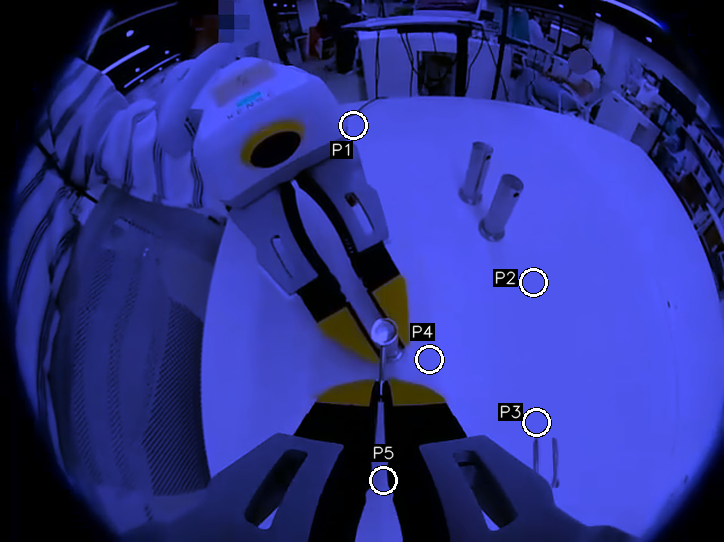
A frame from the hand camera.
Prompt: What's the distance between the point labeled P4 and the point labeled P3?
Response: About 0.108 m.

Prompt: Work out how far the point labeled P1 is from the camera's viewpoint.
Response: 0.321 m from the camera.

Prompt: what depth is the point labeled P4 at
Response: 0.163 m.

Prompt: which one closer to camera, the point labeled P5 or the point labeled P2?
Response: The point labeled P5, by the look of it.

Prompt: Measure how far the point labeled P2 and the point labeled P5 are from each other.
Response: I get 0.202 m.

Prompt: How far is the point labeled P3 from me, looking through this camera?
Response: Roughly 0.127 m from the viewpoint.

